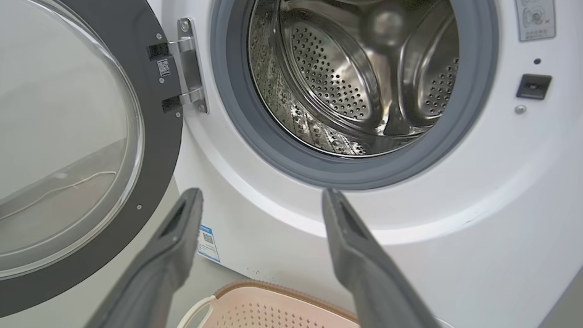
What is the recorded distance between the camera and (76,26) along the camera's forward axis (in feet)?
1.049

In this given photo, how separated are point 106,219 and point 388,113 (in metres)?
0.658

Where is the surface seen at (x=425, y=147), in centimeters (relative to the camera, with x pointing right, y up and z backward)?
(15.5, 1.9, -37.8)

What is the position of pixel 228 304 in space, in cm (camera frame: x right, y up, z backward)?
(-11.0, -24.6, -50.9)

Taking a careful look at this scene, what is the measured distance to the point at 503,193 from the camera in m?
0.355

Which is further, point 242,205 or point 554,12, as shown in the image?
point 242,205

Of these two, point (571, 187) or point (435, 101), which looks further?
point (435, 101)

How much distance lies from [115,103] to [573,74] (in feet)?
1.565

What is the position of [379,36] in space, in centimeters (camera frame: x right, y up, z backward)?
(18.9, 28.1, -71.0)

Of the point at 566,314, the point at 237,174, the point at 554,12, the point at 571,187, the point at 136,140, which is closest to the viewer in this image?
the point at 554,12

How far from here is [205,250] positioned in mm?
700

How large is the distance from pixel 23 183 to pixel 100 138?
100mm

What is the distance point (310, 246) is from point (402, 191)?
0.184 meters

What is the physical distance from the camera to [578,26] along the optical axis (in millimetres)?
271

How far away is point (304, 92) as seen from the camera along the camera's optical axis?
2.748 ft

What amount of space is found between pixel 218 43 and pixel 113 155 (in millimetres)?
213

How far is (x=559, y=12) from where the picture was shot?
274 millimetres

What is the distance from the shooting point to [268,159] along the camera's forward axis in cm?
49.6

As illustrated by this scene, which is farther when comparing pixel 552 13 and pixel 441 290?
pixel 441 290

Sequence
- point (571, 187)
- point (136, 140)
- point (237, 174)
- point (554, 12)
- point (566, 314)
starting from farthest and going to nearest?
point (566, 314)
point (237, 174)
point (136, 140)
point (571, 187)
point (554, 12)

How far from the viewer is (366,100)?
0.784 metres

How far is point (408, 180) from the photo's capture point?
411 millimetres

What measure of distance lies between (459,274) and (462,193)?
0.381ft
